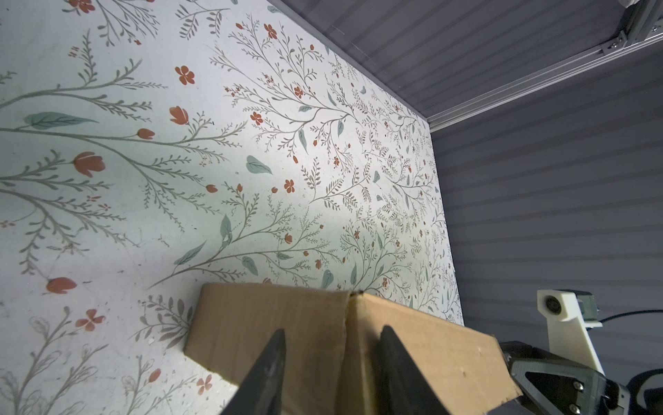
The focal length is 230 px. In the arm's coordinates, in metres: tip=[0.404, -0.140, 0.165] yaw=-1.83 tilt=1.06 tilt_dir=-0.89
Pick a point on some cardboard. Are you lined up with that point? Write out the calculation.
Cardboard: at (332, 323)
Where the gripper would land if it went straight down: (329, 342)
Error right in the image ~ -0.002 m
Error up in the image ~ 0.008 m
Image right, in the arm's axes = (cos(yaw), sin(yaw)) = (cos(-1.83), sin(-1.83)) = (-0.256, -0.967)
Image up, in the arm's axes = (-sin(yaw), cos(yaw)) = (0.967, -0.256)
Move = error right * image right + error up * image up = -0.002 * (-0.256, -0.967) + 0.008 * (0.967, -0.256) = (0.008, 0.000) m
New position = tip + move = (0.404, -0.140) + (0.008, 0.000) = (0.412, -0.140) m
Distance to move = sqrt(0.008**2 + 0.000**2) = 0.008 m
Lined up (within 0.02 m)? 0.008 < 0.02, so yes
